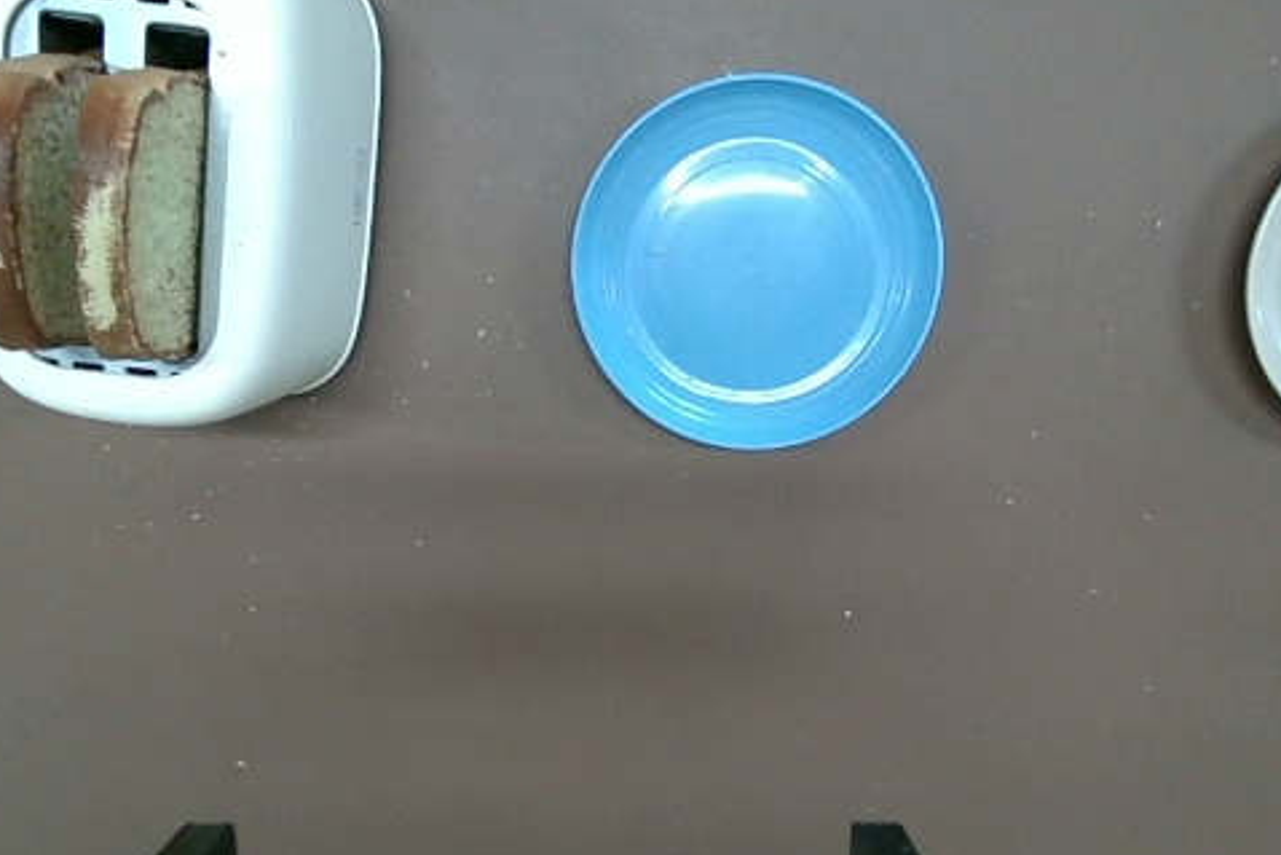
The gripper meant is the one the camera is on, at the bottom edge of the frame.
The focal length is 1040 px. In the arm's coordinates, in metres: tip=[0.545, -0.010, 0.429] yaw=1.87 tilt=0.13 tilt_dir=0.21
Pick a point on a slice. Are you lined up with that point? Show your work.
Slice: pixel (140, 119)
Spot straight below the gripper: (603, 391)
Offset right in the picture ≈ -0.151 m
Offset up in the picture ≈ 0.132 m
Picture right, in the arm's axes = (cos(yaw), sin(yaw)) = (cos(1.87), sin(1.87)) = (-0.295, 0.956)
Picture up, in the arm's axes = (-sin(yaw), cos(yaw)) = (-0.956, -0.295)
Move = offset right × picture right + offset up × picture up = -0.151 × (-0.295, 0.956) + 0.132 × (-0.956, -0.295) = (-0.082, -0.183) m
New position = tip + move = (0.545, -0.010) + (-0.082, -0.183) = (0.463, -0.193) m
Length of the move = √((-0.082)² + (-0.183)²) = 0.201 m
Lined up (within 0.02 m)? 0.201 ≥ 0.02, so no
